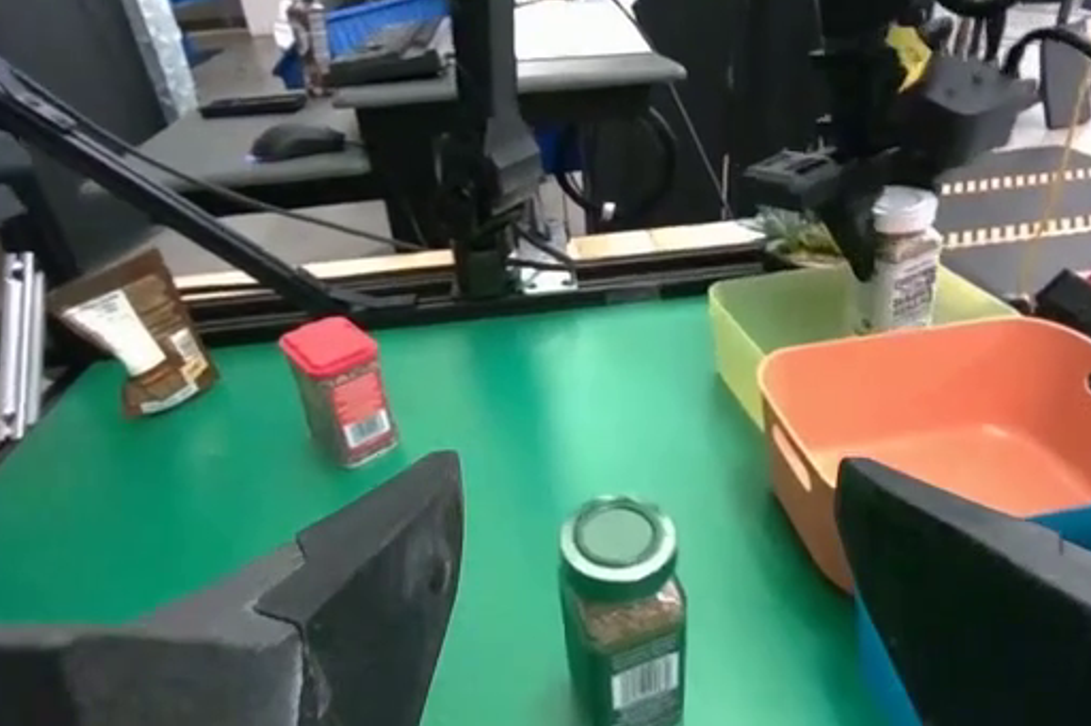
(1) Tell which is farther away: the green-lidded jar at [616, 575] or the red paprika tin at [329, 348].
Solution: The red paprika tin.
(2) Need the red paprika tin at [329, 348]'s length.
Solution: 3.9 inches.
